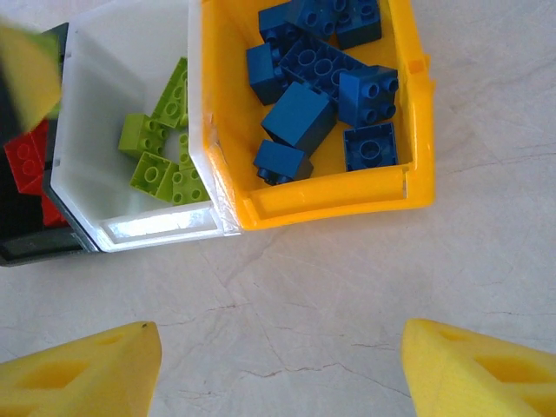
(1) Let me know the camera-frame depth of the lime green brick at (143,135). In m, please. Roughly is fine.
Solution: 0.28 m
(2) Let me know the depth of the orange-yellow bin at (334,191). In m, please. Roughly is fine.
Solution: 0.20 m
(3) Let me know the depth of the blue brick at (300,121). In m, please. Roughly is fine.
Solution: 0.23 m
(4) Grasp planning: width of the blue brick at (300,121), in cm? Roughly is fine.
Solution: 4 cm
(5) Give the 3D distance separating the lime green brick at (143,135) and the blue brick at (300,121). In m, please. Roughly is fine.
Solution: 0.14 m
